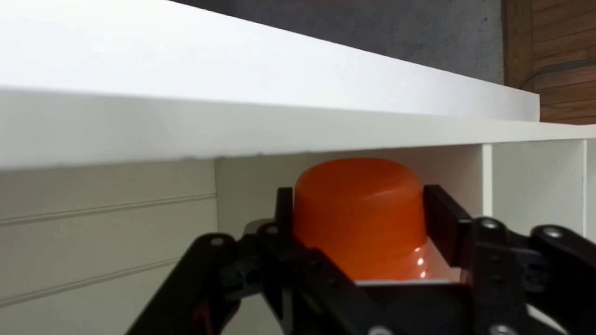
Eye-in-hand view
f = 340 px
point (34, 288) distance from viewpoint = 28.4 cm.
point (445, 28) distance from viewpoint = 181.1 cm.
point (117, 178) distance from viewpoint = 32.2 cm.
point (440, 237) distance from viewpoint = 14.7 cm.
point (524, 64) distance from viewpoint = 148.9 cm.
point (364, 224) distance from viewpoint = 14.6 cm.
